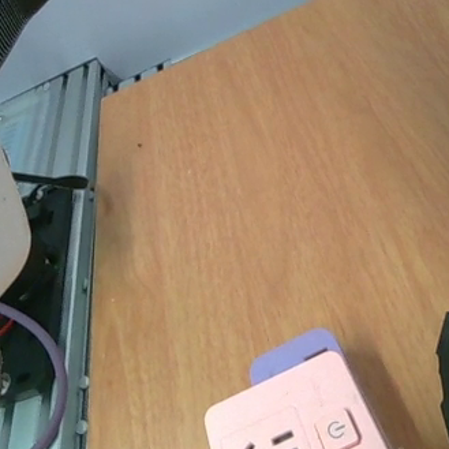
1. Assuming the fingertips can cover 50 mm in a straight line, is the power button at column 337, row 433 too far for them to reach? Yes or no?
Yes
2. Which way must the pink adapter move to be centred horizontally in the photo, right or left?
Left
